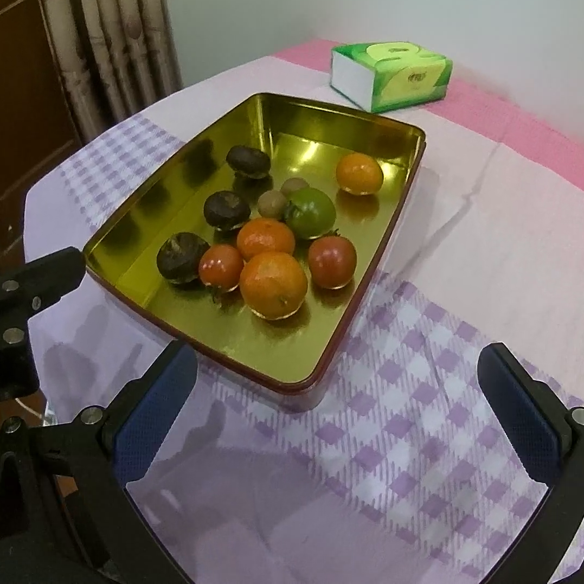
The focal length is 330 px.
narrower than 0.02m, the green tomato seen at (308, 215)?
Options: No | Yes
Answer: No
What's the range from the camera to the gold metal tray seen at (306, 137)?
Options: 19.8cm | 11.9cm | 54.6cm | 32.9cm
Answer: 32.9cm
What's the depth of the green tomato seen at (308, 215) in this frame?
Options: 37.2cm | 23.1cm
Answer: 23.1cm
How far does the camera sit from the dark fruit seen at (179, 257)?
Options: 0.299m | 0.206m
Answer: 0.206m
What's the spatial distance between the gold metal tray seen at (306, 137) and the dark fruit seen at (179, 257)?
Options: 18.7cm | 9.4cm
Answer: 18.7cm
